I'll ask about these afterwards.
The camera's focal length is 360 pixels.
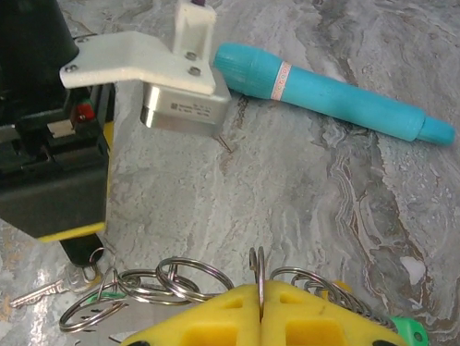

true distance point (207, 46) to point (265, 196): 13.5 centimetres
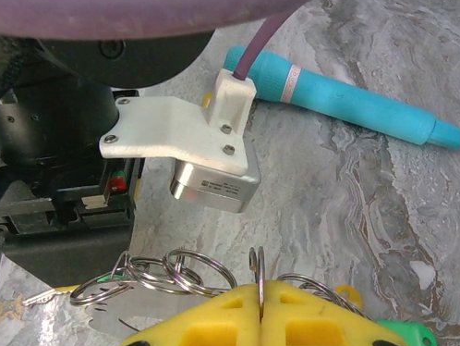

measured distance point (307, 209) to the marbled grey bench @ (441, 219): 11.3 centimetres
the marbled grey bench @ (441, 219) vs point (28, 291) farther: the marbled grey bench @ (441, 219)
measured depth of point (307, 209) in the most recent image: 28.6 centimetres
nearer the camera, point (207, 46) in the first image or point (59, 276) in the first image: point (207, 46) in the first image
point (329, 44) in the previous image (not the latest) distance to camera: 42.0 centimetres
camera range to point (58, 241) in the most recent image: 17.3 centimetres
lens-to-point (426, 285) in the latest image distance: 25.3 centimetres
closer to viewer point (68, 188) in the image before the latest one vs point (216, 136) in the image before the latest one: point (68, 188) in the image before the latest one
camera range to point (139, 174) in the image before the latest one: 29.5 centimetres
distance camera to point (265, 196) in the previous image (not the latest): 29.0 centimetres
